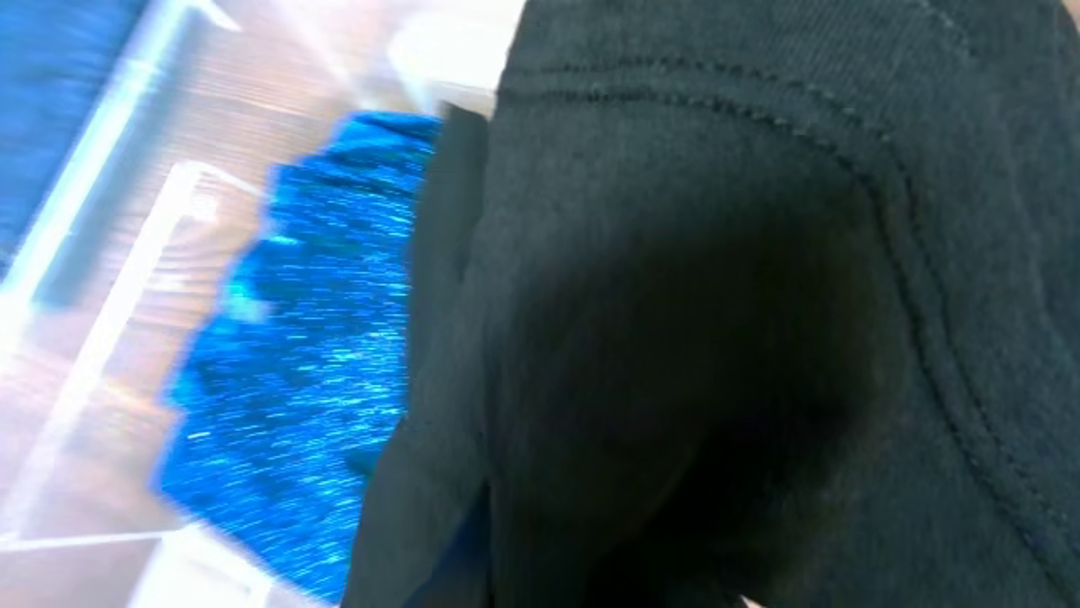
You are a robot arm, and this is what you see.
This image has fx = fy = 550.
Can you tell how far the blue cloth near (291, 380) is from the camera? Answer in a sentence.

The blue cloth near (291, 380) has a depth from the camera of 25.7 cm.

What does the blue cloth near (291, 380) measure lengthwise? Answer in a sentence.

The span of the blue cloth near (291, 380) along its longest direction is 23.8 cm.

